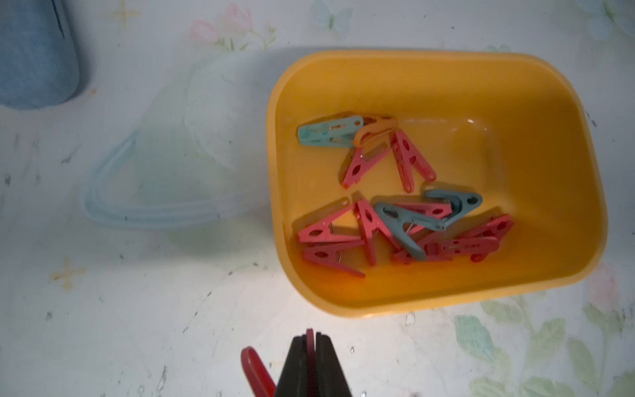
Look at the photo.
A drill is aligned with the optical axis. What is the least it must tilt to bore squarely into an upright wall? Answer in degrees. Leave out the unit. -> 76
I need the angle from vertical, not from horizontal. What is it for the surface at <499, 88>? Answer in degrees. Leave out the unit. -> 7
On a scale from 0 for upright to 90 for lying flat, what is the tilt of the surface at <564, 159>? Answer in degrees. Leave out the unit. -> 3
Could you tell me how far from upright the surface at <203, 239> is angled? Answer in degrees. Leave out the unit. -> 90
